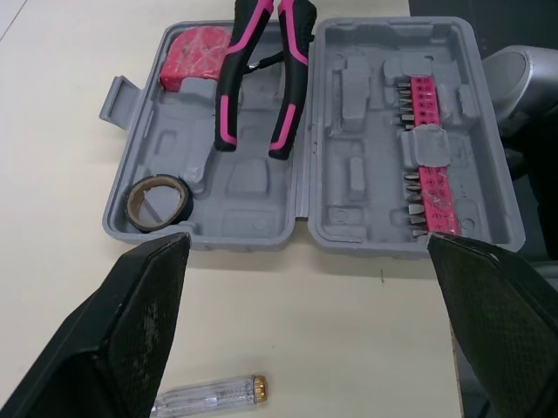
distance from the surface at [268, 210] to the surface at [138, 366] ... 15.9 cm
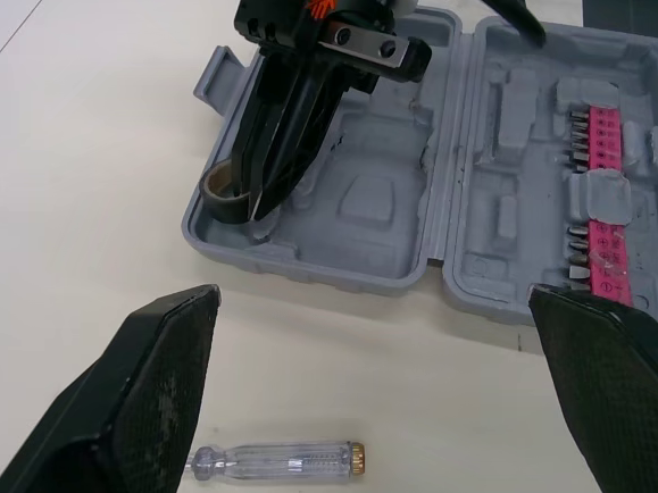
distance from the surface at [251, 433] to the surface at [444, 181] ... 15.2 cm
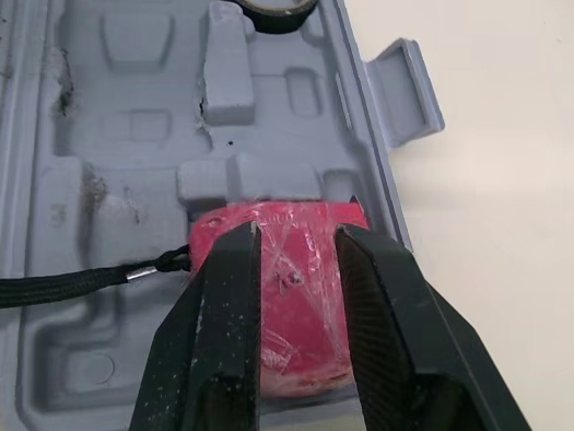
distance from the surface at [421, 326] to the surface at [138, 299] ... 9.4 cm
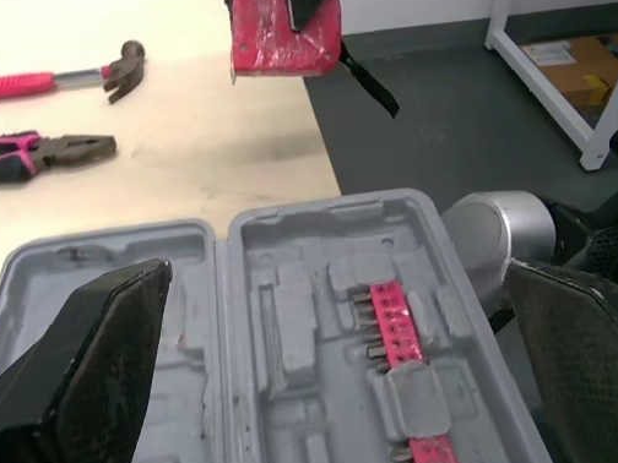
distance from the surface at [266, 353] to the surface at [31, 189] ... 22.8 cm
